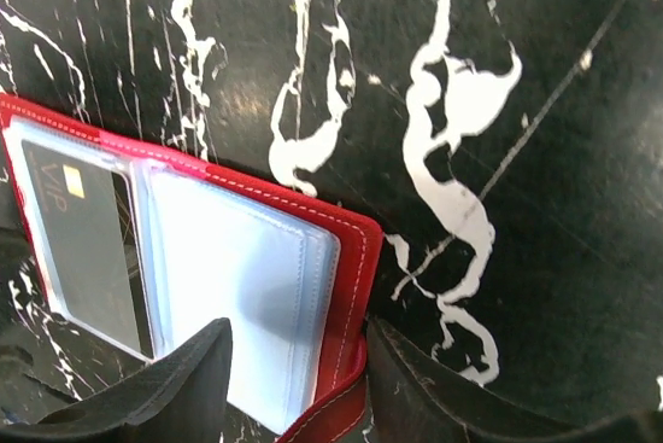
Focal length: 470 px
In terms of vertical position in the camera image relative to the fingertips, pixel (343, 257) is further up.
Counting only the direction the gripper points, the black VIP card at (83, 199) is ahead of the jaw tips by 2.1 in.
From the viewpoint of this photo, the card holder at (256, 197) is 5.6 in away.
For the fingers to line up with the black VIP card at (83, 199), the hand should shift 3.2 in left.
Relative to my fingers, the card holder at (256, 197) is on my left.
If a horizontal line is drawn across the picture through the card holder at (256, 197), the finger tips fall below it.
